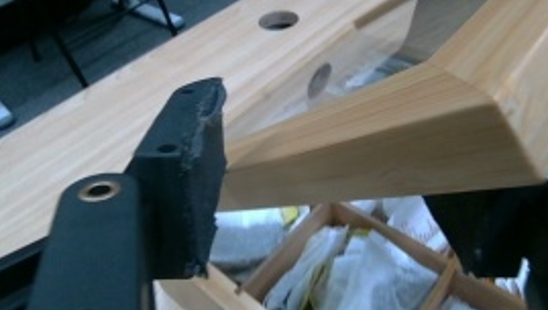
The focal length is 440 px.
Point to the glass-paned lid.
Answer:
(487, 98)

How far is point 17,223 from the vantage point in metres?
0.352

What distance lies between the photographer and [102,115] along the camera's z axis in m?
0.439

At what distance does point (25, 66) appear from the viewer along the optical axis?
186.2 cm

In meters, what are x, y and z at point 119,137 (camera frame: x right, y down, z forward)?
(-0.142, -0.016, 0.410)

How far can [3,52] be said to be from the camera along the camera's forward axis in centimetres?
195.0

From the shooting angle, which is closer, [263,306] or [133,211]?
[133,211]

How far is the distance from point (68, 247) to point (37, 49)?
218.5 cm

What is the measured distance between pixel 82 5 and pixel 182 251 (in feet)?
7.901

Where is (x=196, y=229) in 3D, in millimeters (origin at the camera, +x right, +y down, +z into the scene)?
(-15, 14, 88)

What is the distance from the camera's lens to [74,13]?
2.160 meters

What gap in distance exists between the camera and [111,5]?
7.195ft

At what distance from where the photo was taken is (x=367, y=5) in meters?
0.533

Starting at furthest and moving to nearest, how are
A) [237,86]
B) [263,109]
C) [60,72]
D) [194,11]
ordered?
[194,11], [60,72], [237,86], [263,109]

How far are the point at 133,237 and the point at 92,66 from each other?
6.311 feet

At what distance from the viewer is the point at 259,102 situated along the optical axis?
290mm

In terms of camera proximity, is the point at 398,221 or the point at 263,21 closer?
the point at 398,221

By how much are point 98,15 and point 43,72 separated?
471 mm
